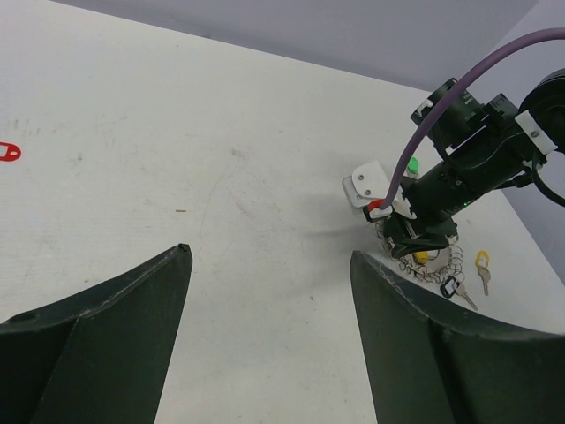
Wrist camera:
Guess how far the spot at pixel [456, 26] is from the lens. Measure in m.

0.737

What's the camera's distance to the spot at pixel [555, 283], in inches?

25.8

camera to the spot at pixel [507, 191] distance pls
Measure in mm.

796

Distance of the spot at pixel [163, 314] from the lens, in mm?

118

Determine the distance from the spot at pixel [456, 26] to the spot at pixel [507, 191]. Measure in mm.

384

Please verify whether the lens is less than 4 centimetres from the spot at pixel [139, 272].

nope

